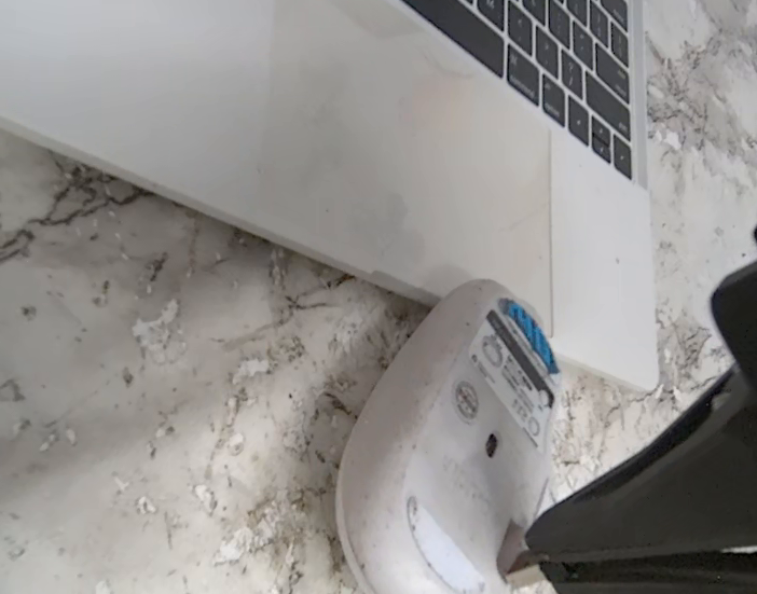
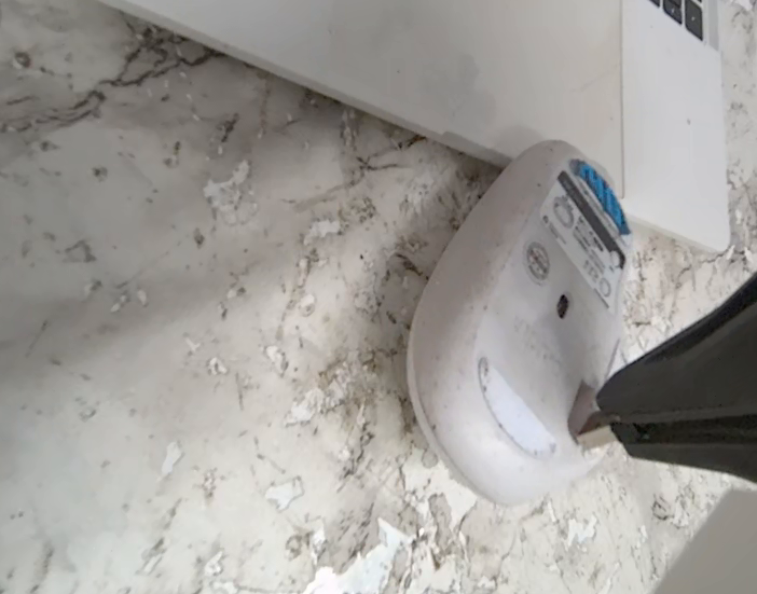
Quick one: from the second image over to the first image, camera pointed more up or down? up
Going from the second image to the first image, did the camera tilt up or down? up
